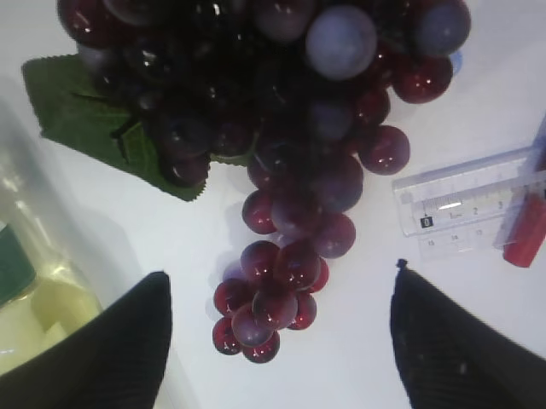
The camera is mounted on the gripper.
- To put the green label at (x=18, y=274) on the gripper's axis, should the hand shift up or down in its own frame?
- down
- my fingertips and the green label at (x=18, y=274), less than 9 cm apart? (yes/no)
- no
